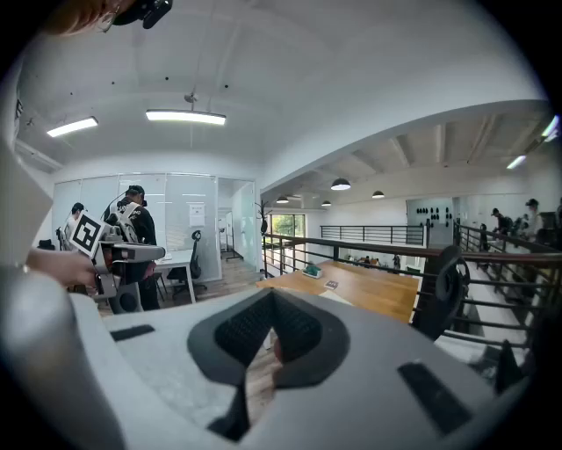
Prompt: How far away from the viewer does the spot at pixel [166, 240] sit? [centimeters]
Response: About 218.9 cm

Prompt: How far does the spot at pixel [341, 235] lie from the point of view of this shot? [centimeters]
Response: About 779.7 cm

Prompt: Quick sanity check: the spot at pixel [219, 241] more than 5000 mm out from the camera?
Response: No

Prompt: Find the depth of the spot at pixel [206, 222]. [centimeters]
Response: About 262.9 cm

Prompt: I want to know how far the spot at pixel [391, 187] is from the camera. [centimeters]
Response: About 497.5 cm

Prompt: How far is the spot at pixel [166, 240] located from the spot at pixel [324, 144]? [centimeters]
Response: About 321.2 cm

